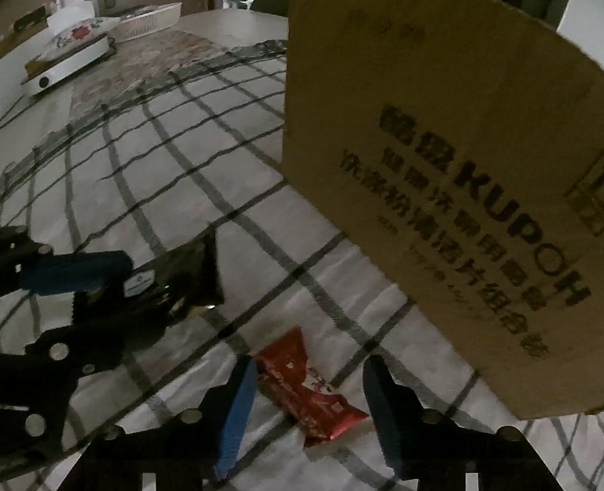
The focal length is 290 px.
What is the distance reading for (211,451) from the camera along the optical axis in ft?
0.185

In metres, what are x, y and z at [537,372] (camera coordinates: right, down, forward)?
(0.110, 0.055, 0.090)

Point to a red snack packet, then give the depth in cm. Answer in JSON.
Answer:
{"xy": [306, 388], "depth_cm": 10.9}

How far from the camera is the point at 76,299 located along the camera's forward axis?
0.113 metres

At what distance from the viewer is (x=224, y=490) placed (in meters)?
0.092

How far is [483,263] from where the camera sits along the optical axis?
9.8 centimetres

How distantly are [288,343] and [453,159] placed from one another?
0.103 m

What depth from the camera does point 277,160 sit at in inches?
8.58

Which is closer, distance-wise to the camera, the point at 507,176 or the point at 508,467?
the point at 508,467

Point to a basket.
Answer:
[153,20]

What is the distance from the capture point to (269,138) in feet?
0.772

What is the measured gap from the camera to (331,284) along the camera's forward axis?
15.9 centimetres

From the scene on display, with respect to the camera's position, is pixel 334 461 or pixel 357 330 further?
pixel 357 330

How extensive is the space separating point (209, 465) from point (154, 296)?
0.075 metres

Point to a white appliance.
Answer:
[69, 53]

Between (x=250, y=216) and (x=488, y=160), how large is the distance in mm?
141

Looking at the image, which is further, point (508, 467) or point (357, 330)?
point (357, 330)

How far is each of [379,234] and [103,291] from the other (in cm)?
14.6

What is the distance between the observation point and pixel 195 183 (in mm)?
198

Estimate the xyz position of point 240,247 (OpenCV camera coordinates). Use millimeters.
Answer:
(-36, 1, 168)
